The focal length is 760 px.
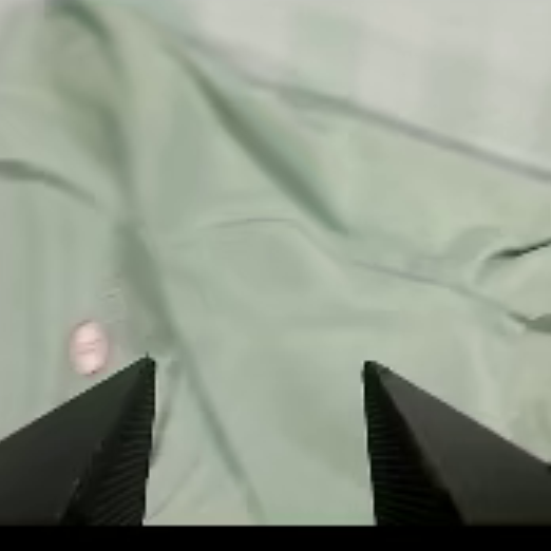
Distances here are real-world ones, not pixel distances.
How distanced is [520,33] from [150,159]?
8.16 inches

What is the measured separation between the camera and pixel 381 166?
14.37 inches

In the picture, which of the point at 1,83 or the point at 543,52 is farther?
the point at 543,52

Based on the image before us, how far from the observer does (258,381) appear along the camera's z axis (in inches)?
13.95

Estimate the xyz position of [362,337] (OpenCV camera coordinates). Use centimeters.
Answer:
(4.3, 3.1, 37.7)

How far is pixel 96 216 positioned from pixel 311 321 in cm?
11.5

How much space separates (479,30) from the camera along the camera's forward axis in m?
0.374

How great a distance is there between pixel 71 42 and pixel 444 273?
216 millimetres

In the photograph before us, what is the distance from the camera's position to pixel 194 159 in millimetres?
320

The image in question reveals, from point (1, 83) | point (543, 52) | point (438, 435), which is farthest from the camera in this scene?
point (543, 52)

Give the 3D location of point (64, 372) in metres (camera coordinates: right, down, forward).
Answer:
(-0.086, 0.039, 0.310)

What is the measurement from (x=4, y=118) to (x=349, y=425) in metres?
0.218

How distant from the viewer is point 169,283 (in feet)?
1.065

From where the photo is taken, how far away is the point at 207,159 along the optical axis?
0.323m

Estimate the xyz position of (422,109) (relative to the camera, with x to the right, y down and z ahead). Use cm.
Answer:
(7.2, -8.1, 37.1)

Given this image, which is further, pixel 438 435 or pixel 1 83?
pixel 1 83

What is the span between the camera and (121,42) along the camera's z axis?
0.952ft

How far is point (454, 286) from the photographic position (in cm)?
39.9

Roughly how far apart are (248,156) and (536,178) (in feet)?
0.572

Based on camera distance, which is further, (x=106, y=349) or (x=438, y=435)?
(x=106, y=349)

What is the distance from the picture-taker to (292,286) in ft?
1.159

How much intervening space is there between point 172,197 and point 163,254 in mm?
24

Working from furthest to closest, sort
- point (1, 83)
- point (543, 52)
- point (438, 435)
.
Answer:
point (543, 52) → point (1, 83) → point (438, 435)
